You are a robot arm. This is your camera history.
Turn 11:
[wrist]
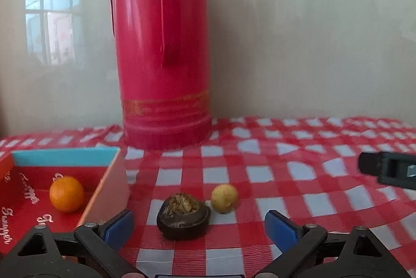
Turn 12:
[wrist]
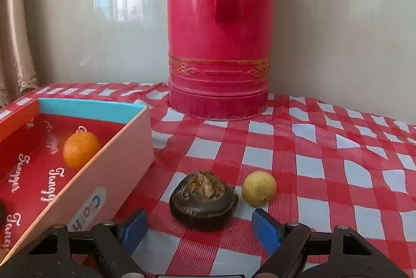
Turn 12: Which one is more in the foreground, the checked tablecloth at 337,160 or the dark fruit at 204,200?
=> The dark fruit.
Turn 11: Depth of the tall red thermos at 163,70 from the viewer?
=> About 27.6 cm.
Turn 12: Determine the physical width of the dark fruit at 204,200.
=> About 4.2 cm.
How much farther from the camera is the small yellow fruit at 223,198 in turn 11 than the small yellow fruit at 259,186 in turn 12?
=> 4.6 cm.
